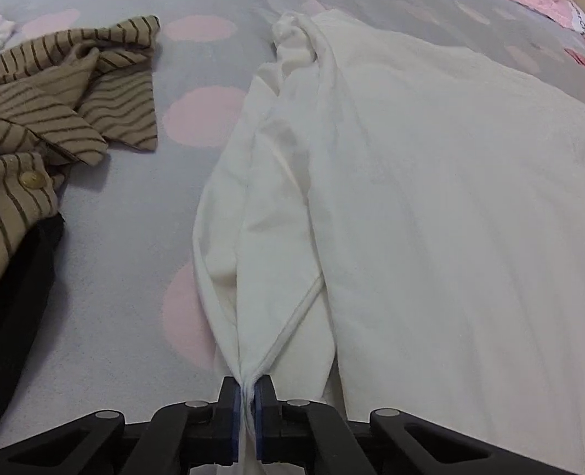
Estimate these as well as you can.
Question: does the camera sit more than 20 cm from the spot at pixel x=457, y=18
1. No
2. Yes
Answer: 2. Yes

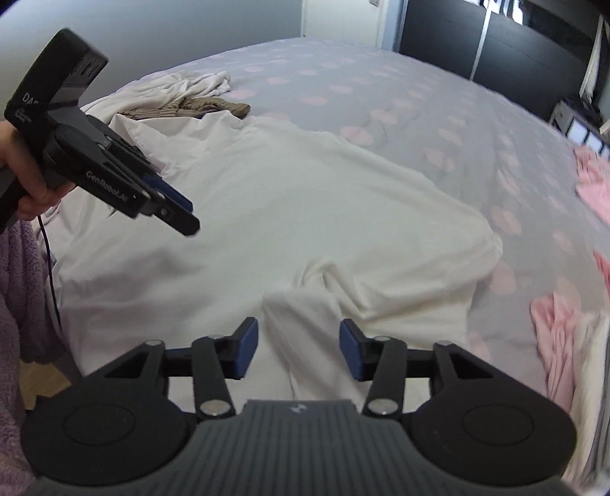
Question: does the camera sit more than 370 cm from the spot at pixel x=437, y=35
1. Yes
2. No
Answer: 2. No

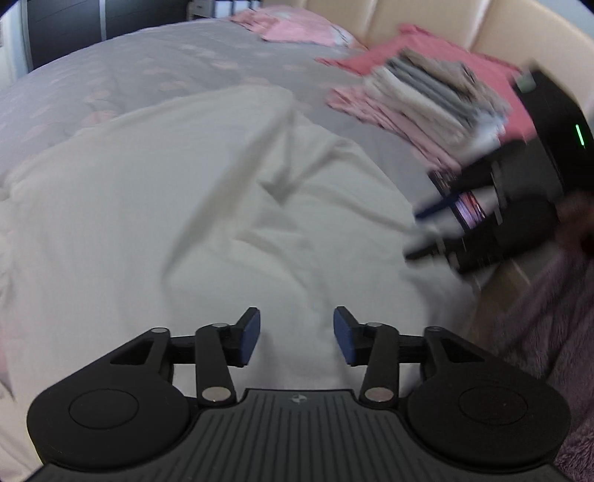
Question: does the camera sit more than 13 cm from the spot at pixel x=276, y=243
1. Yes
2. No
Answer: 1. Yes

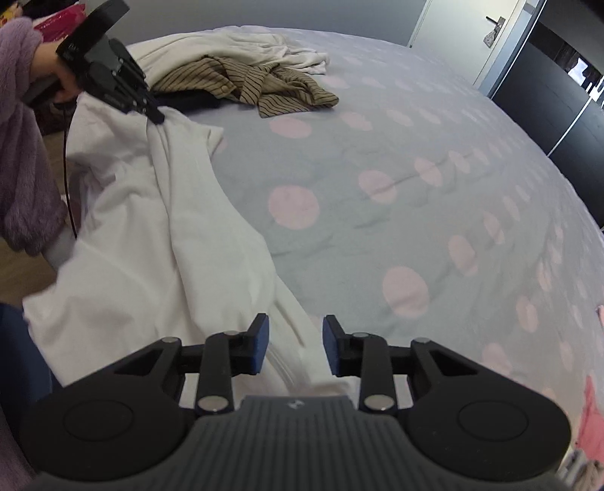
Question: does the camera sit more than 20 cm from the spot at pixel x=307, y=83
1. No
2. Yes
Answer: 2. Yes

